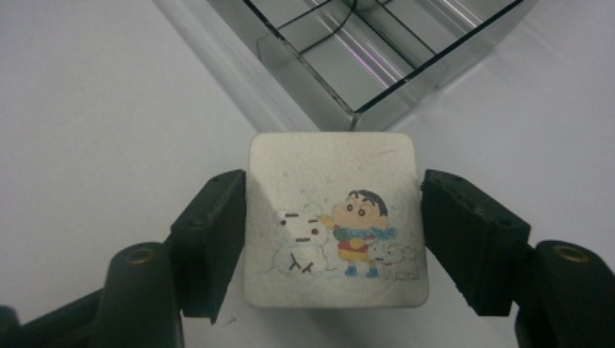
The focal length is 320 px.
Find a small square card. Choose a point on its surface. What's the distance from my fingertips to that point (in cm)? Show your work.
Where the fingertips would meet: pixel (331, 191), depth ≈ 11.2 cm
Small square card: pixel (335, 244), depth ≈ 8.9 cm
Ahead = object depth − fingertip depth = 8.9 − 11.2 = -2.3 cm
Right of the fingertips ≈ -0.1 cm
Down from the fingertips ≈ 1.3 cm
Total distance = √(ahead² + right² + down²) = √((-2.3)² + (-0.1)² + 1.3²) = 2.6 cm
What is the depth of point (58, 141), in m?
0.15
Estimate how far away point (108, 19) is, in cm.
17.6
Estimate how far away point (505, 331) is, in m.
0.13
